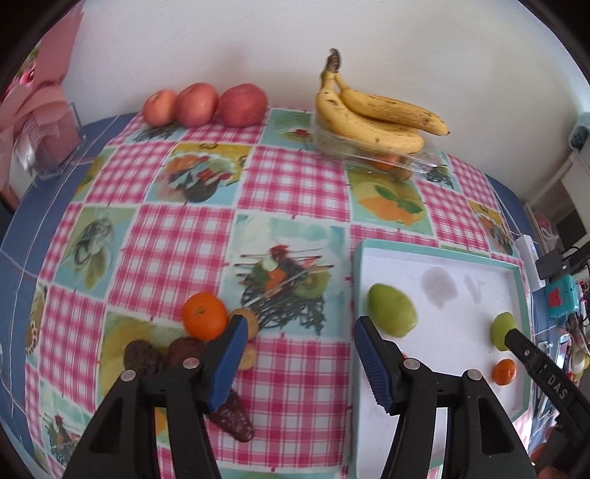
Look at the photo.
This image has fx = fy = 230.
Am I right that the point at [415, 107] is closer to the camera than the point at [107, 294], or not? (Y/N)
N.
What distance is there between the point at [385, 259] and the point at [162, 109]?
Approx. 39.6 cm.
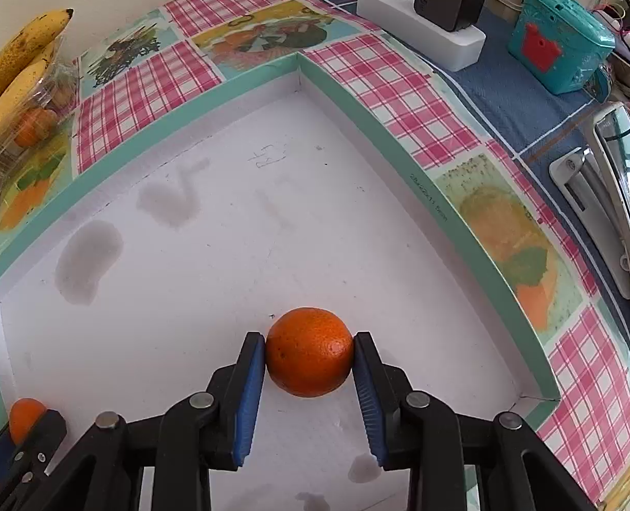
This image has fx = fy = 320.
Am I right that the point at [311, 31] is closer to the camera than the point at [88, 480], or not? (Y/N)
N.
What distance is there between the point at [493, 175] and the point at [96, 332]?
Approx. 24.8 cm.
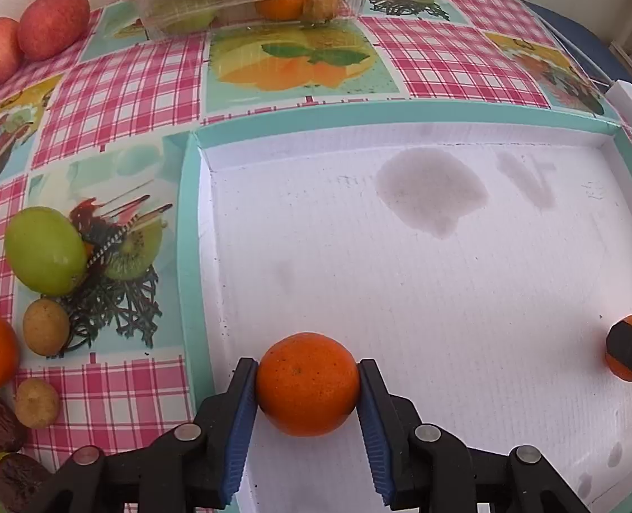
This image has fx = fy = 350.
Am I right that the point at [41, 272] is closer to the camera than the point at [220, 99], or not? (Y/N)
Y.
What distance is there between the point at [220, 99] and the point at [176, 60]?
Approx. 6.6 cm.
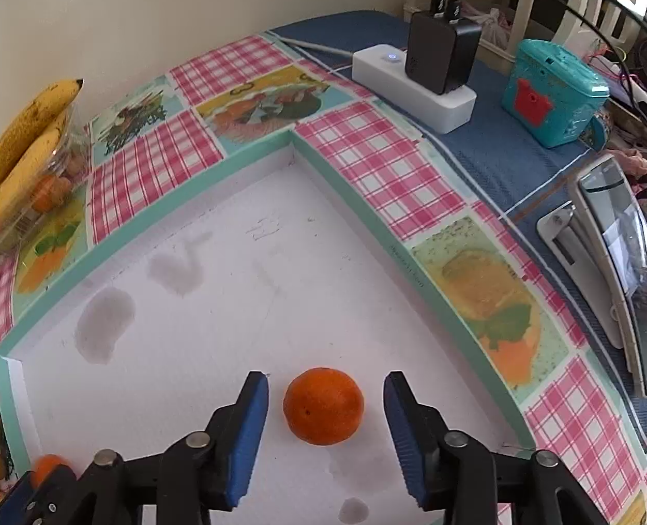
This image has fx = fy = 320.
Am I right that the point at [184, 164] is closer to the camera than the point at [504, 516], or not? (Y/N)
N.
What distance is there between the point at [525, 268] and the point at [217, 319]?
Approx. 19.1 cm.
